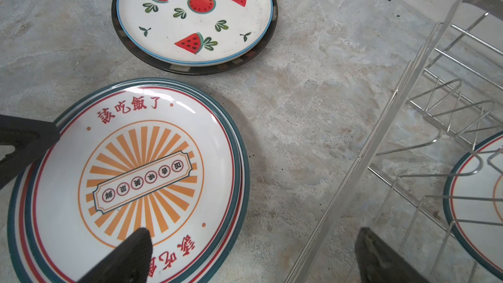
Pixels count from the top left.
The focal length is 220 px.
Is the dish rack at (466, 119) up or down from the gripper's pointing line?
down
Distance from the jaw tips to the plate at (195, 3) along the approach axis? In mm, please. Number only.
285
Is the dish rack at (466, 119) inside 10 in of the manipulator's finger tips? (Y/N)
N
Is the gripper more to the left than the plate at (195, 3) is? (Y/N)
N
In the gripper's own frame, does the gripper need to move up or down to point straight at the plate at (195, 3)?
up
